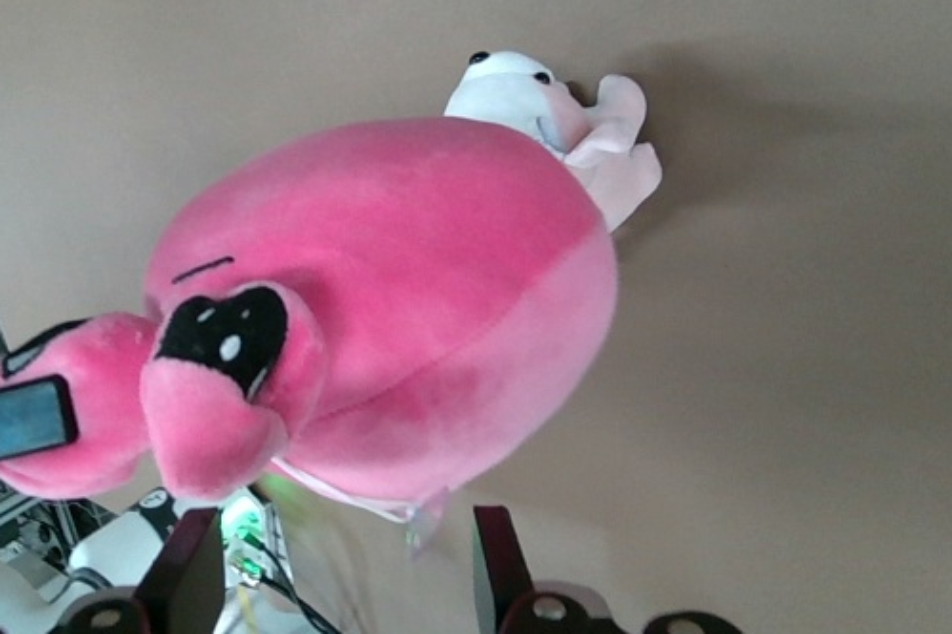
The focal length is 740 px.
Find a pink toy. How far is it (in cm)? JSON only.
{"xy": [378, 304], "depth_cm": 19.1}
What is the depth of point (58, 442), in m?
0.198
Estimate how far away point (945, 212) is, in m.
0.461
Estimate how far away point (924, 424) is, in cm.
50.9
